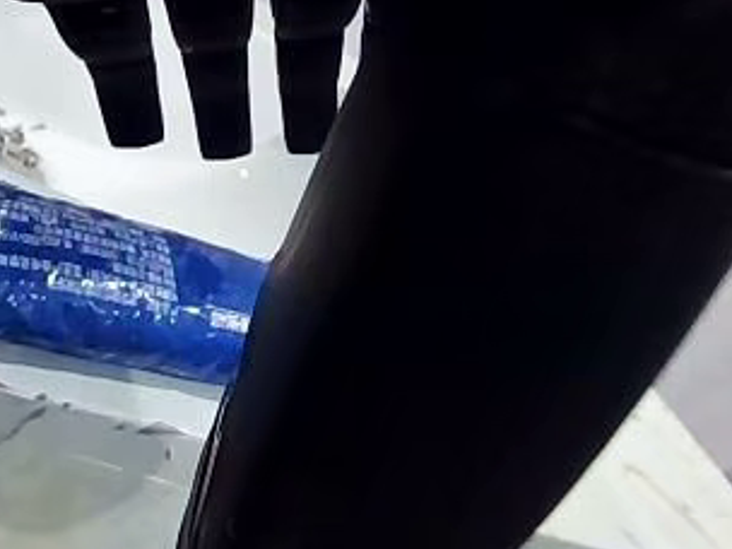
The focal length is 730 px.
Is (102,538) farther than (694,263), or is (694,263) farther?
(102,538)

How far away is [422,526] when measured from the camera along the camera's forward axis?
0.070 meters

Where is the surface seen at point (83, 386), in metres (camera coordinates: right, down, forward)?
(-0.070, 0.028, 0.178)

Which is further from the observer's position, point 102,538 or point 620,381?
point 102,538

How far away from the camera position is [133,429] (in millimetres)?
186

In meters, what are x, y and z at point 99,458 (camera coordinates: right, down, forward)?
(-0.069, 0.048, 0.190)

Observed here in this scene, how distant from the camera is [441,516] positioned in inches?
2.72

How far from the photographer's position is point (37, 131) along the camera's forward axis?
1.480ft

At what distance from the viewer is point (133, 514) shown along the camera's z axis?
208 mm

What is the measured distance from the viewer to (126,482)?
0.652 feet

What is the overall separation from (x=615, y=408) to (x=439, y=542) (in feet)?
0.069

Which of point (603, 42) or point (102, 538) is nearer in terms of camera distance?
point (603, 42)

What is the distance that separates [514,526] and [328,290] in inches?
1.17

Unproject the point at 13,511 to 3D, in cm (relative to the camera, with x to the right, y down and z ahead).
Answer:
(-9.4, 6.3, 19.4)

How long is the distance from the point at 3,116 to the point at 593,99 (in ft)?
1.534

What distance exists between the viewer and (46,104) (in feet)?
1.539

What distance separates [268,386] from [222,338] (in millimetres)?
141

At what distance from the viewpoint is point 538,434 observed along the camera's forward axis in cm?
6.3

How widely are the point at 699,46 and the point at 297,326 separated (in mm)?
35

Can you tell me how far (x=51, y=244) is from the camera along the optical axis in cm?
18.4
